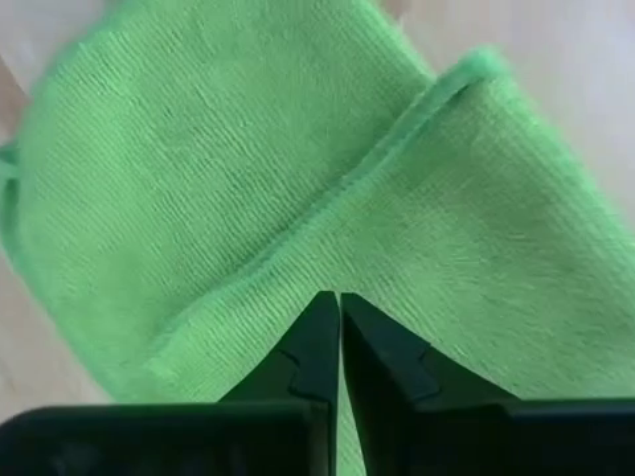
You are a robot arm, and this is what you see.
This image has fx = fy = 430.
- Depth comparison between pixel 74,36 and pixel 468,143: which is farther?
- Pixel 74,36.
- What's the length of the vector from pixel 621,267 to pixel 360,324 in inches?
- 3.3 inches.
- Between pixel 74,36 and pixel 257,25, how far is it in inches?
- 2.7 inches.
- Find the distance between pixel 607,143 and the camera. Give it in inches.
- 5.2 inches.
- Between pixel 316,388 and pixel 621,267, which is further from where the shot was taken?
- Pixel 621,267.
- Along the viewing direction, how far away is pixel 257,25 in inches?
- 5.5 inches.
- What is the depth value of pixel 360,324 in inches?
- 3.4 inches.
